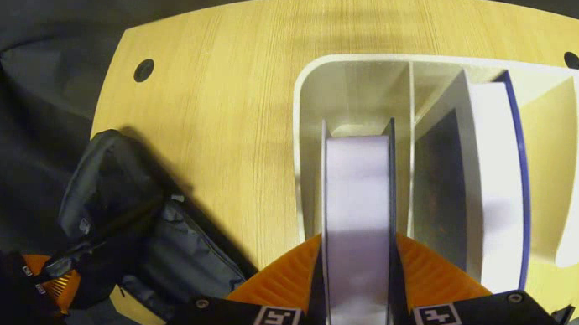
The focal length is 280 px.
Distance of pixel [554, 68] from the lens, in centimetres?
12.7 cm
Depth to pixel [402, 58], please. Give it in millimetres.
162 mm
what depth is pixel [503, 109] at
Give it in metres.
0.112 m
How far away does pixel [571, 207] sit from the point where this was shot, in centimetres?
13.8 cm
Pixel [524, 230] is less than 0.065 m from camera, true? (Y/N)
N
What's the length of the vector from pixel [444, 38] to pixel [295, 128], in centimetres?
32.8 cm
